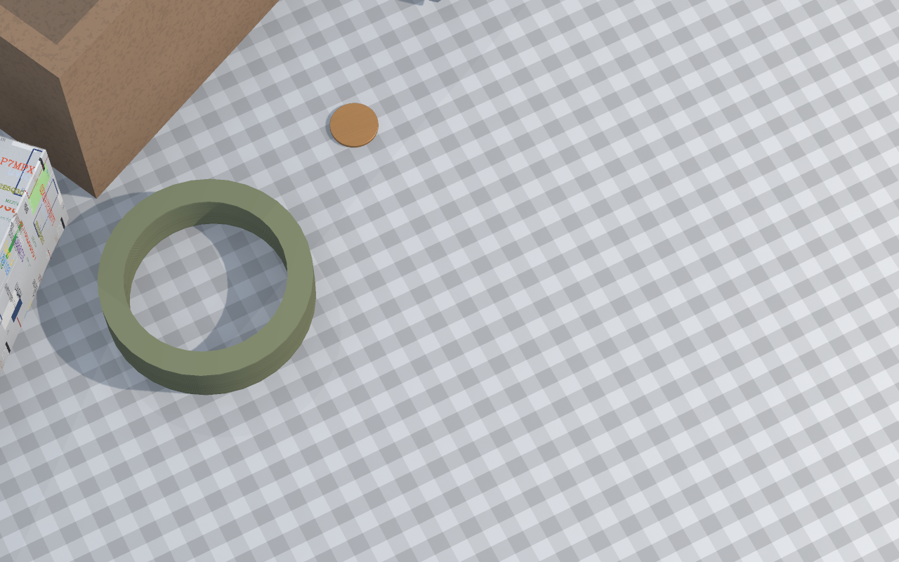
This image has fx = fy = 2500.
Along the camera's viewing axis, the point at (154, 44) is 114.9 cm out.
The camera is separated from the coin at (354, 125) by 121.0 cm.
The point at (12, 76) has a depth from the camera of 113.2 cm.
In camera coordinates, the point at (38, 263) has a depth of 116.6 cm.
